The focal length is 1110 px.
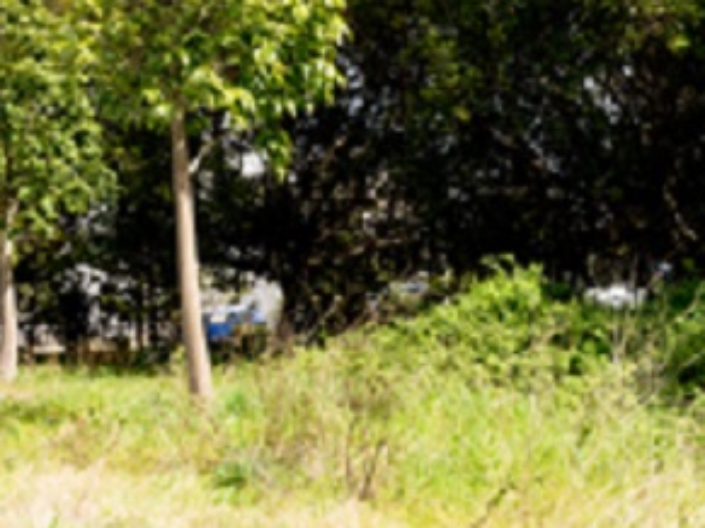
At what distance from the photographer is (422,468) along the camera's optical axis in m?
6.26

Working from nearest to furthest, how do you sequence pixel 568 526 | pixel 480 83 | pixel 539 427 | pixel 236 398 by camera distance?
pixel 568 526
pixel 539 427
pixel 236 398
pixel 480 83

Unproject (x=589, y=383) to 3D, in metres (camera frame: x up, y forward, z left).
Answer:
(-0.78, 7.09, -1.56)

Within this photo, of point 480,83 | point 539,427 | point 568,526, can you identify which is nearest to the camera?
point 568,526

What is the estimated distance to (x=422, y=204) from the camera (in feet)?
50.3

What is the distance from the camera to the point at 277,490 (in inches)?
244

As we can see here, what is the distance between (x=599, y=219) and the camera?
14433 mm

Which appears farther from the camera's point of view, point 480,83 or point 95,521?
point 480,83

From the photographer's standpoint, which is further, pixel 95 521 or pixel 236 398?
pixel 236 398

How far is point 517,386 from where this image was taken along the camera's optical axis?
7.92 m

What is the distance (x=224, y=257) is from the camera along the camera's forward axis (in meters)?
17.3

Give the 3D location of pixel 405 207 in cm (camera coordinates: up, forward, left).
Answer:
(85, 1669, -85)

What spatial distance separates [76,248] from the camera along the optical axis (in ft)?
60.6

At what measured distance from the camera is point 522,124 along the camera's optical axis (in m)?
13.8

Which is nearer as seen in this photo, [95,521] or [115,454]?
[95,521]

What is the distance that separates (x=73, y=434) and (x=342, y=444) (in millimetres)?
2688

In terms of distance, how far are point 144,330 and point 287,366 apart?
1159cm

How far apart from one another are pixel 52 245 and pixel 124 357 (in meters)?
2.16

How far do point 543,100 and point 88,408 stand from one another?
688 cm

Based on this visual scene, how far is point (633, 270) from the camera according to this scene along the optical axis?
1389 cm

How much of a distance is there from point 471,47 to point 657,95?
7.73 feet

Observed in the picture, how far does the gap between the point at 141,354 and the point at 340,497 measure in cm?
1207

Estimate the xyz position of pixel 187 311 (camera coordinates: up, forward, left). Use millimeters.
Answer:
(-398, 9554, 1336)
